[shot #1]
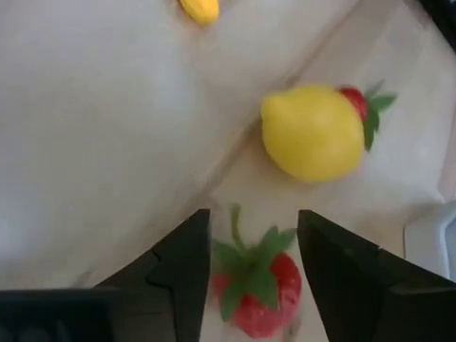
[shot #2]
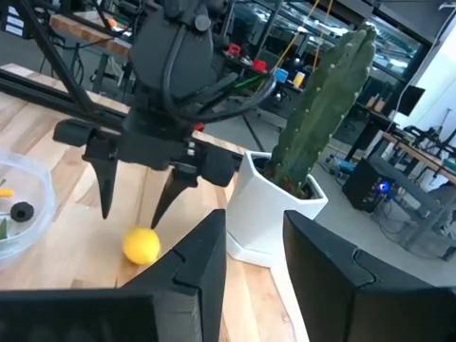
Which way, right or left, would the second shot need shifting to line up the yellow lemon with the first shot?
right
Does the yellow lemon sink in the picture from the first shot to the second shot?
yes
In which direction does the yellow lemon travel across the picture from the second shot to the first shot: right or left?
right
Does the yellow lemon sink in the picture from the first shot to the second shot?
yes
